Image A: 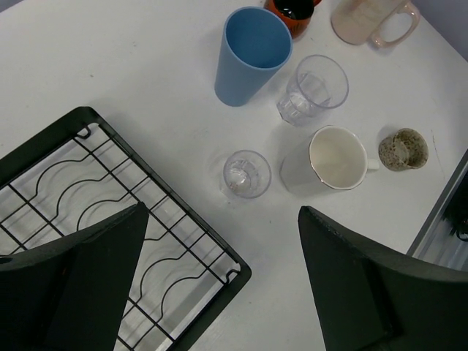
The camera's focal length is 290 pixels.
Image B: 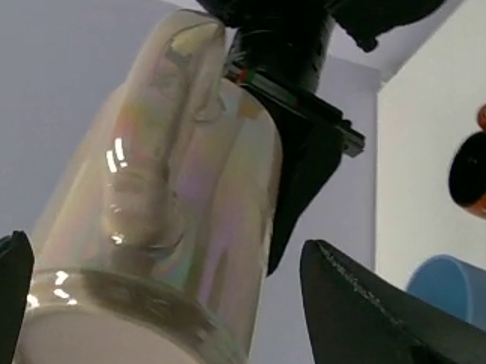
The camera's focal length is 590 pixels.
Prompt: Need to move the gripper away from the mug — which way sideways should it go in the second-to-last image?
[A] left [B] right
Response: A

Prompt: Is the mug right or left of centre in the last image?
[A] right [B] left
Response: B

